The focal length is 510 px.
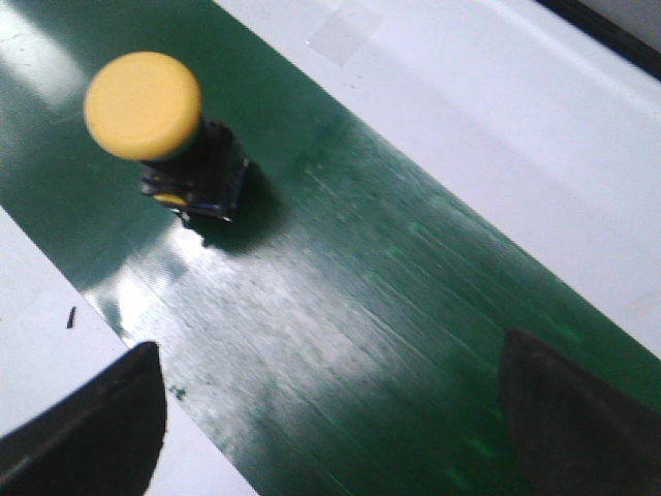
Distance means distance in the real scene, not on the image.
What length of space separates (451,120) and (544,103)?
58 mm

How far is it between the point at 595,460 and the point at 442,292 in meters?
0.135

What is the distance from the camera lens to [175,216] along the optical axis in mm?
232

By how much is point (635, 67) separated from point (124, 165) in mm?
306

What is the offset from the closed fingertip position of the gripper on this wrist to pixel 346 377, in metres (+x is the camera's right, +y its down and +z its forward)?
(0.005, 0.025, 0.090)

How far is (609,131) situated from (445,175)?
0.333ft

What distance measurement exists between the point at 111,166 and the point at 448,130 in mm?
194

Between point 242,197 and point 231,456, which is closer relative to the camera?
point 231,456

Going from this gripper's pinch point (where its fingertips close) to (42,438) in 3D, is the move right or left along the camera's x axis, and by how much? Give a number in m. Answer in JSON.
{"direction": "left", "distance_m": 0.045}

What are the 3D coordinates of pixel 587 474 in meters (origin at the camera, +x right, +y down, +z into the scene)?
(0.041, 0.038, 0.082)

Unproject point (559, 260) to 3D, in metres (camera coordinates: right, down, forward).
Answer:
(0.130, 0.014, 0.287)

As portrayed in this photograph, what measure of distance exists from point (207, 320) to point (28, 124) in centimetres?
13.7

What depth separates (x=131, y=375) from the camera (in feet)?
0.318

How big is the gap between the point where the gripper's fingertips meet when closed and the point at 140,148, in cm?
9.2

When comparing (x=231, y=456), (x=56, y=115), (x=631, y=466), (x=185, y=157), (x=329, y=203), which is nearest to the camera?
(x=631, y=466)

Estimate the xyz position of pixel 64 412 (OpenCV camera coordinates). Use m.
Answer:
(-0.043, 0.029, 0.083)

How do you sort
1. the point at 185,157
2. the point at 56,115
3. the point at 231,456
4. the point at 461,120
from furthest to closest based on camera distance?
1. the point at 461,120
2. the point at 56,115
3. the point at 231,456
4. the point at 185,157

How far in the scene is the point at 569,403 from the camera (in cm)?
8.7

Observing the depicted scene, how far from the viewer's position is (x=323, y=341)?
0.692 feet

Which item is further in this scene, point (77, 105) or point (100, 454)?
point (77, 105)

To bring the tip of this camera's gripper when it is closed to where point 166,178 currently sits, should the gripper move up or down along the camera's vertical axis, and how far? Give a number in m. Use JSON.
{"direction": "up", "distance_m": 0.053}

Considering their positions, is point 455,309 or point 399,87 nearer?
point 455,309

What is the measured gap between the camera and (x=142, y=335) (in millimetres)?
217

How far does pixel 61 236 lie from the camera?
23.4 cm

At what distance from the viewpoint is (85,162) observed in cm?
24.4

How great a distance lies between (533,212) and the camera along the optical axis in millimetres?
296

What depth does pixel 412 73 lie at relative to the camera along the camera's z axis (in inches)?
12.89
